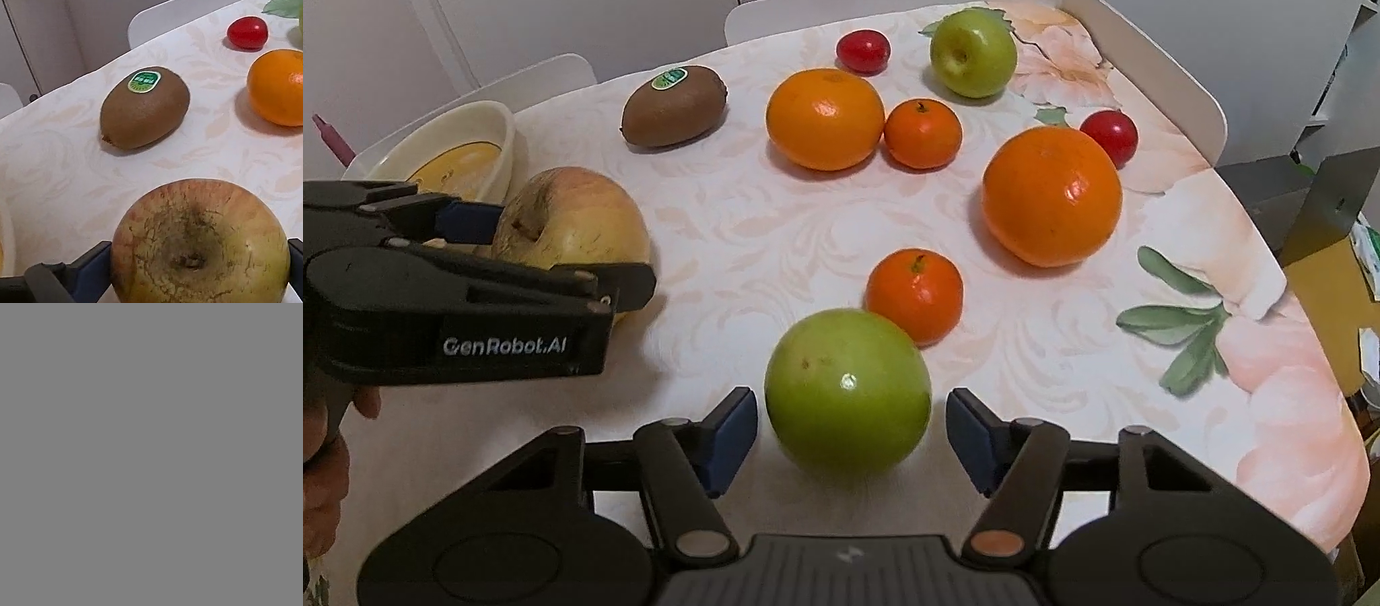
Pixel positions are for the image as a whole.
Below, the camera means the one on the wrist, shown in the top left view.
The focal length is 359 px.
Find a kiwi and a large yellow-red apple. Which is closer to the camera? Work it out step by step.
Kiwi: at (146, 108), depth ~ 20.1 cm
Large yellow-red apple: at (201, 263), depth ~ 11.5 cm
Compare the depths: 11.5 < 20.1
Answer: large yellow-red apple
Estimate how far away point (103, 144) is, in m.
0.22
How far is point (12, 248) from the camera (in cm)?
15.1
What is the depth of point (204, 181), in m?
0.13
